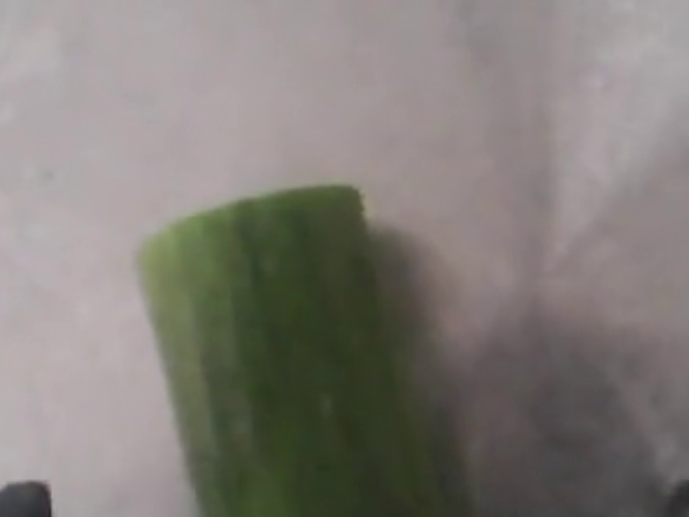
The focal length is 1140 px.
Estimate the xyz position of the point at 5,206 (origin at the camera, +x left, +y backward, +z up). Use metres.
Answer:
(0.047, -0.158, 0.007)

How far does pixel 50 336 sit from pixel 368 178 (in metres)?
0.048

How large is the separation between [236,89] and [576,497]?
6.9 centimetres

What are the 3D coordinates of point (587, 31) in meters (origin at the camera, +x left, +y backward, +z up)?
(-0.031, -0.148, 0.029)

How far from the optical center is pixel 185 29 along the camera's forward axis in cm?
15.7

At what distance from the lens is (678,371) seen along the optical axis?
0.457ft

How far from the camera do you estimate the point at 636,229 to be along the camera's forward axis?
14.3cm

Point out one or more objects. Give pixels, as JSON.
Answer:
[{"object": "chilli pepper", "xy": [317, 501]}]

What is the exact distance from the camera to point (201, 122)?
154 millimetres

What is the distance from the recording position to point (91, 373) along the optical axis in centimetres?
15.3

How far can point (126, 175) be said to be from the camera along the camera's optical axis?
155 mm

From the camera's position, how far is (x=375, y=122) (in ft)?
0.491

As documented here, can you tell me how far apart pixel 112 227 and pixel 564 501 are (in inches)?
2.70

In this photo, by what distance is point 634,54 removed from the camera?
14.7 cm
